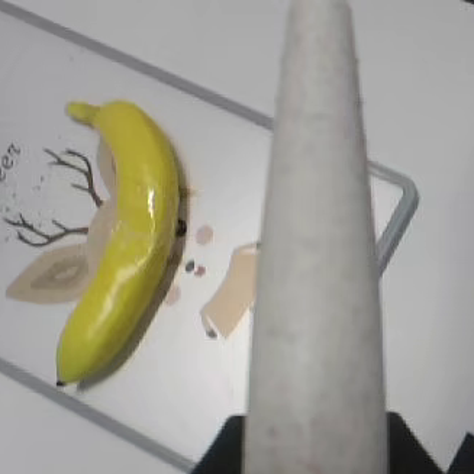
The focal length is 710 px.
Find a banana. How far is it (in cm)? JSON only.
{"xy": [103, 322], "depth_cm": 41.1}
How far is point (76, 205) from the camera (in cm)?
45.4
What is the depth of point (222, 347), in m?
0.43
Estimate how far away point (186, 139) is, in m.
0.45
